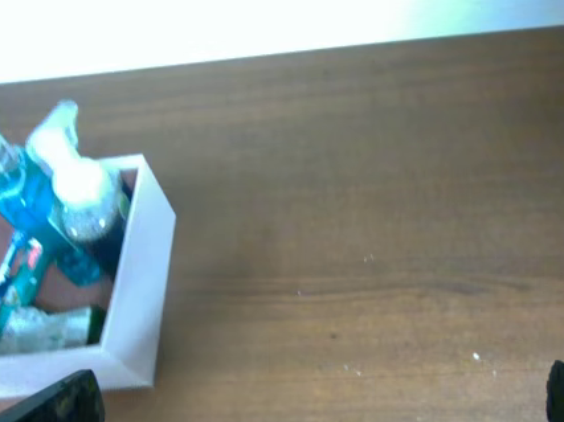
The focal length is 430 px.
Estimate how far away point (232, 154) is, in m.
0.532
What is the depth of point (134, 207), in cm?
37.5
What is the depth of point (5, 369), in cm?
31.3
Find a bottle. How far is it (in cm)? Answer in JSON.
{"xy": [89, 187], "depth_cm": 34.6}
